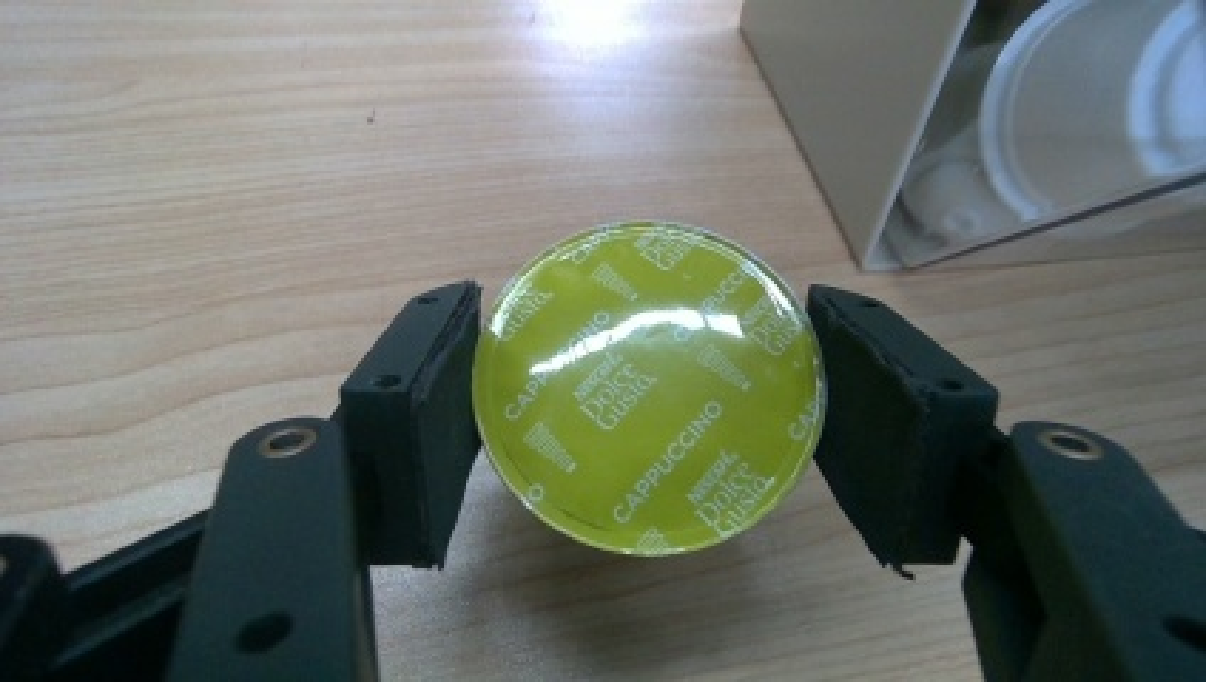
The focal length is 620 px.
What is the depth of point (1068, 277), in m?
0.179
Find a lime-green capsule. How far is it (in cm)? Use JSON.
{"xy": [647, 387], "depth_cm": 8.3}
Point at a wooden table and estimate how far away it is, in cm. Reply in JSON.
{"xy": [214, 183], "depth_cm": 17.6}
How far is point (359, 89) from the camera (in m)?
0.203
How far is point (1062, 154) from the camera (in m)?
0.122
